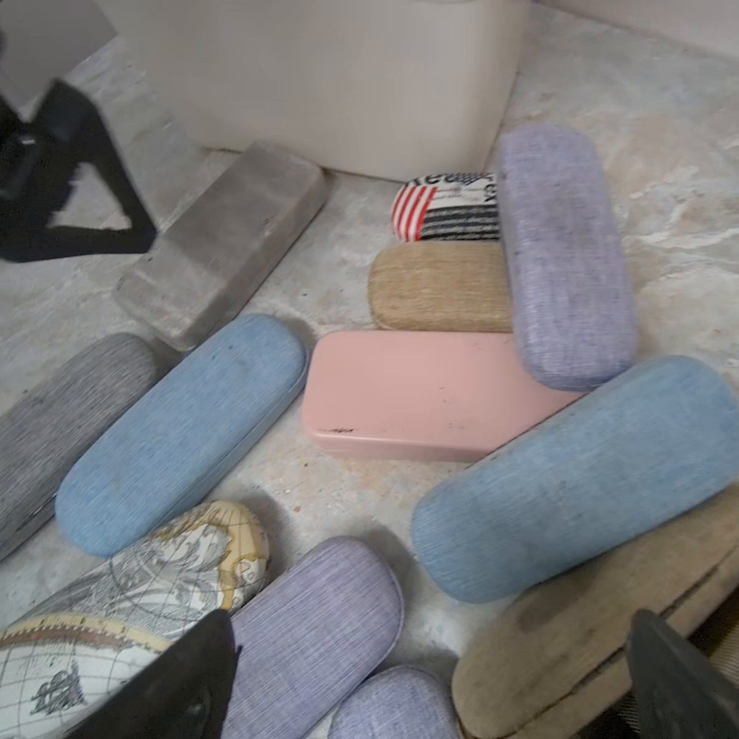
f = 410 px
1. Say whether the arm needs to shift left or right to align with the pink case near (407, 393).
It's left for the pink case near (407, 393).
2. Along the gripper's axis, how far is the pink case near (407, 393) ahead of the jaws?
The pink case near (407, 393): 150 mm.
